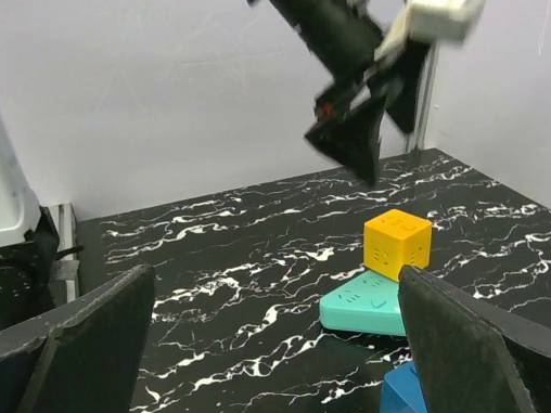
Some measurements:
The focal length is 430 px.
To fit around the yellow socket cube, the fingers should spread 77 millimeters.
In camera coordinates, the teal power strip has a depth of 472 millimeters.
